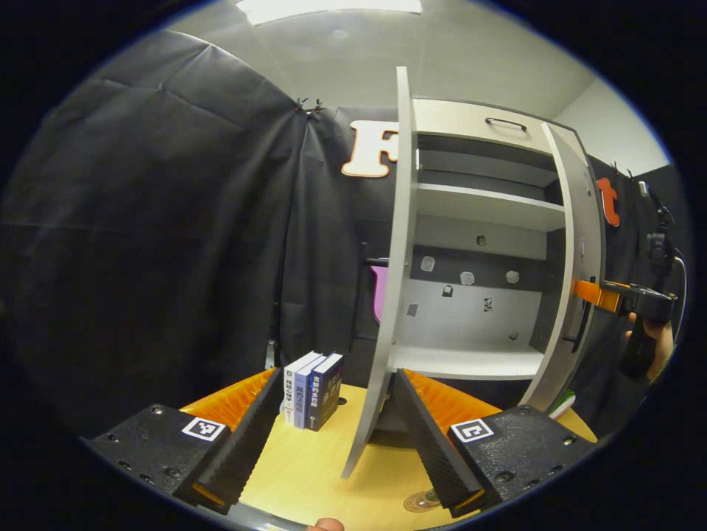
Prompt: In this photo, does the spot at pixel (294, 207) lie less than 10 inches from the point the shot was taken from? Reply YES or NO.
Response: NO.

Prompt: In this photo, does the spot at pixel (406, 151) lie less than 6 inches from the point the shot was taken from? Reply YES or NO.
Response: NO.

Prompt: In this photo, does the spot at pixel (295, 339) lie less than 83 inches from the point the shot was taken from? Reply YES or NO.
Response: YES.

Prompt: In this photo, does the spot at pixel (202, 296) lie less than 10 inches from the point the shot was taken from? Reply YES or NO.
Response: NO.

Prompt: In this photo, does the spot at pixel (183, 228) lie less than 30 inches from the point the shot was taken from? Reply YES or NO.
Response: YES.

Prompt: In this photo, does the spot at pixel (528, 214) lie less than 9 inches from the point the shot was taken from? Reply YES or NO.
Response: NO.

